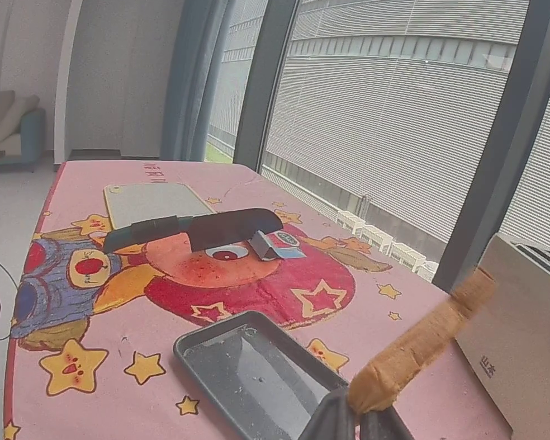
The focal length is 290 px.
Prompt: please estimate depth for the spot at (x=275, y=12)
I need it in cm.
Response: Close to 153.2 centimetres.

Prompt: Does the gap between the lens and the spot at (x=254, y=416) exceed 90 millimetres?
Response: Yes.

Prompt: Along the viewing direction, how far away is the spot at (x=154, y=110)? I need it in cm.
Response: Roughly 357.0 centimetres.

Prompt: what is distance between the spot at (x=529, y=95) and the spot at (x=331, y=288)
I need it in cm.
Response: Looks like 66.7 centimetres.

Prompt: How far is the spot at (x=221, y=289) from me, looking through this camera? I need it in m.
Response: That's 0.379 metres.

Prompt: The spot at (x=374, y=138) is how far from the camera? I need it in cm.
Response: The spot at (x=374, y=138) sits about 104.9 centimetres away.

